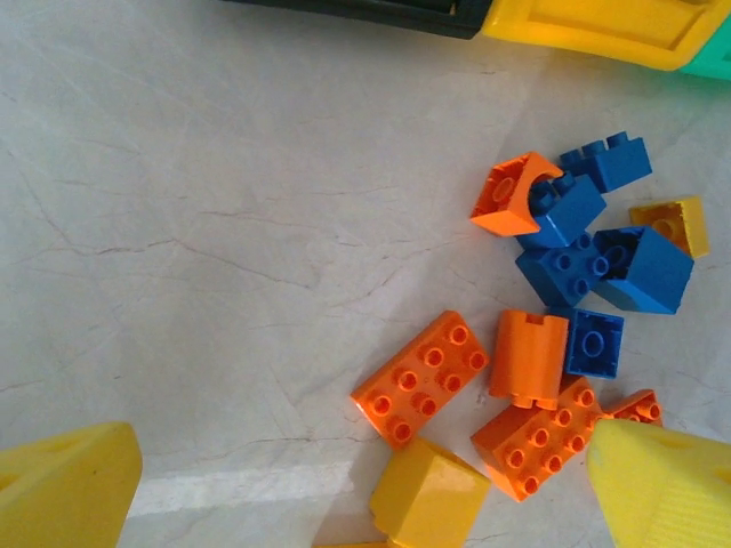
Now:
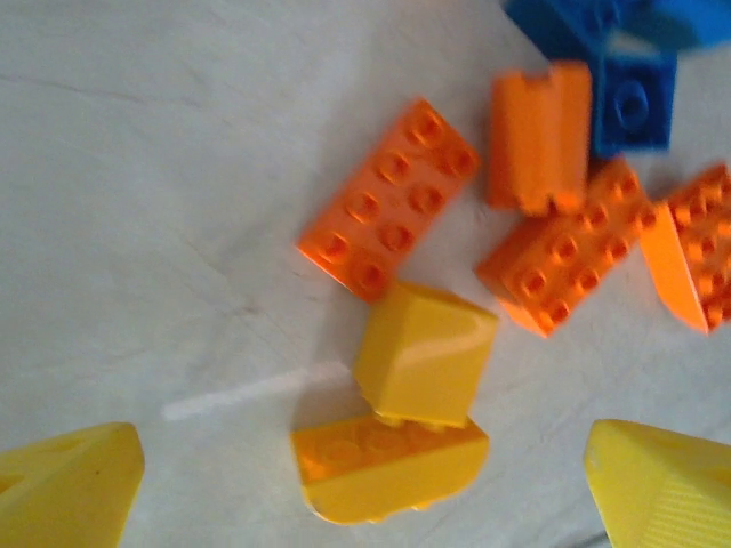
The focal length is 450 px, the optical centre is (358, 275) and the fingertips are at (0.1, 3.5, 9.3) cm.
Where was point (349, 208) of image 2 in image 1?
[397, 378]
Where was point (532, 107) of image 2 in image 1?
[529, 335]
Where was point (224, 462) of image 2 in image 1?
out of view
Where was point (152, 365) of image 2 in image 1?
[225, 469]
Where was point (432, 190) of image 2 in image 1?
[454, 376]
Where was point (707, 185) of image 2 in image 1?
[641, 406]
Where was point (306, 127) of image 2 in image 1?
[376, 315]
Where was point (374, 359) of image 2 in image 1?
[392, 495]
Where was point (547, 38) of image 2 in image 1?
[542, 288]
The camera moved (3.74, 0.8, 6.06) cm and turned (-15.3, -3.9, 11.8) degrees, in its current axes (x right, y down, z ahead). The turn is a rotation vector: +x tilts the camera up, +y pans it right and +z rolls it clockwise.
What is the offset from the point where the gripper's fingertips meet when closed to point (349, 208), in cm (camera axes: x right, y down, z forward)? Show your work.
In image 1: (397, 378)
Lens distortion: small
Corrected for the turn = (397, 378) rotated by (15.3, 3.9, -11.8) degrees = (435, 244)
Shift in x = 435 − 349 = 86 px
Pixels from centre = 435 − 358 = 77 px
Depth = (focal length × move right − pixels from centre × move ahead) / shift = (450 × 3.74 − 77 × 6.06) / 86 = (1683 − 466.62) / 86 = 1216.38 / 86 = 14.1 cm
Right of the camera = (x − centre x) × depth / focal length = (349 − 358) × 14.1 / 450 = -0.3 cm
Down from the camera = (y − centre y) × depth / focal length = (208 − 275) × 14.1 / 450 = -2.1 cm
From the fingertips = (right, down, depth) − fingertips = (-0.3, -2.1, 14.1) − (0.1, 3.5, 9.3) = (-0.4, -5.6, 4.8) cm
Would closing now pinch that exact spot? no
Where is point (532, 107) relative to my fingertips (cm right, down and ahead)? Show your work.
In image 1: (529, 335)
Lens distortion: small
Corrected for the turn = (529, 335) rotated by (15.3, 3.9, -11.8) degrees = (564, 174)
Shift in y = 174 − 107 = 67 px
Pixels from centre = 174 − 275 = -101 px
Depth = (focal length × move down − pixels from centre × move ahead) / shift = (450 × 0.8 − (-101) × 6.06) / 67 = (360 − (-612.06)) / 67 = 972.06 / 67 = 14.5 cm
Right of the camera = (x − centre x) × depth / focal length = (532 − 358) × 14.5 / 450 = 5.6 cm
Down from the camera = (y − centre y) × depth / focal length = (107 − 275) × 14.5 / 450 = -5.4 cm
From the fingertips = (right, down, depth) − fingertips = (5.6, -5.4, 14.5) − (0.1, 3.5, 9.3) = (5.5, -8.9, 5.2) cm
Would closing now pinch that exact spot? no
